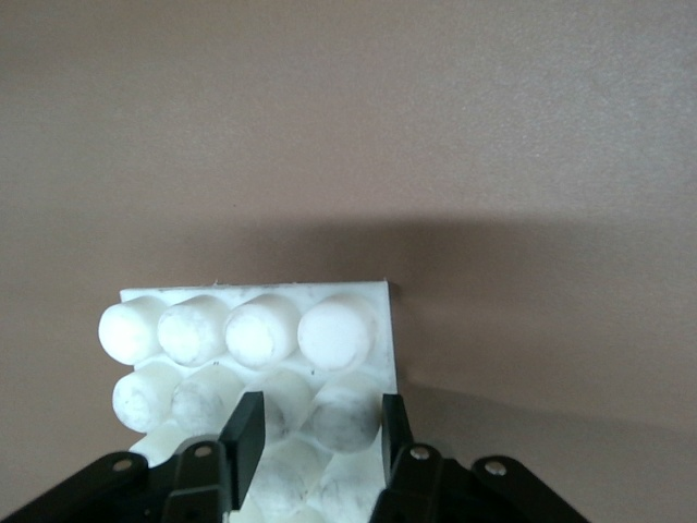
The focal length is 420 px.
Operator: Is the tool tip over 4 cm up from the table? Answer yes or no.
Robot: No
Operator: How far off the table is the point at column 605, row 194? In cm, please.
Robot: 0.0 cm
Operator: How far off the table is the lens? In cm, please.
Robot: 15.8 cm
